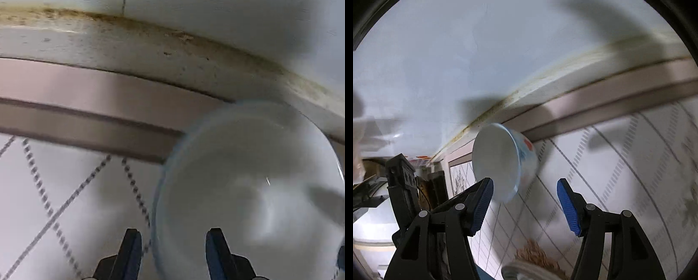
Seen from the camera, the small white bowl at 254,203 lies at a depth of 14.9 cm.
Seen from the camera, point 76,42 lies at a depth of 13.7 cm.
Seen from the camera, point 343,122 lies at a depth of 17.3 cm.
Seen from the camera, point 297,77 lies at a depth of 15.0 cm.
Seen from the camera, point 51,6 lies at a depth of 11.9 cm.
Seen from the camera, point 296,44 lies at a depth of 12.5 cm.
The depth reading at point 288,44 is 12.7 cm.
